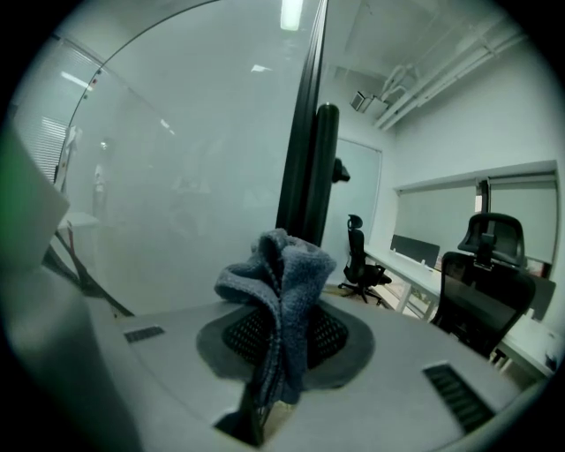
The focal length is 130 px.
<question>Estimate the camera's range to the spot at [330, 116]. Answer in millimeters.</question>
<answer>102 mm.</answer>
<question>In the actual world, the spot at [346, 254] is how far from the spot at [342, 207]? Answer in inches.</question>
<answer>31 in.</answer>
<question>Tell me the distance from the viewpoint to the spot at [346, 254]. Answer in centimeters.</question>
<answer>210 cm.</answer>
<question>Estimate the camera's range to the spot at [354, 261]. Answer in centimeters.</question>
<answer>160 cm.</answer>
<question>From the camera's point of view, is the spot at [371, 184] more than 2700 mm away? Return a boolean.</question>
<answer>False</answer>
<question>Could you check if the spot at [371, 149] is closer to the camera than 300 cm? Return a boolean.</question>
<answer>True</answer>
